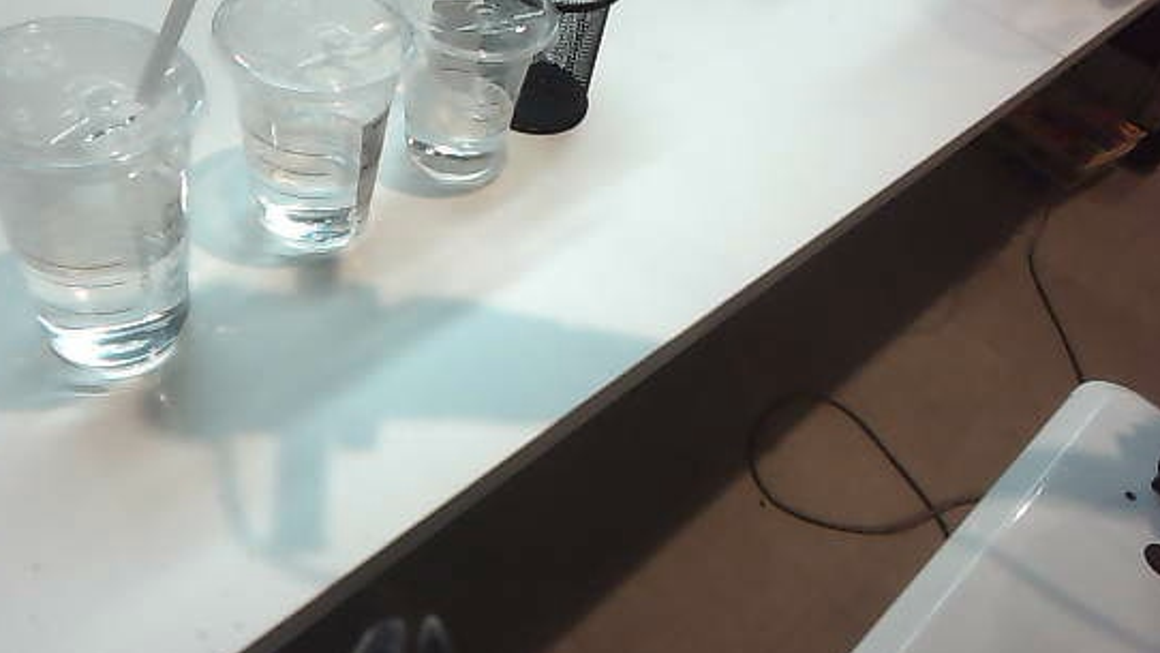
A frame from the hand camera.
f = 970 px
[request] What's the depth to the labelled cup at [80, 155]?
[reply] About 14.2 inches.
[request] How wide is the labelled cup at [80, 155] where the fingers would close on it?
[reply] The labelled cup at [80, 155]: about 3.0 inches.
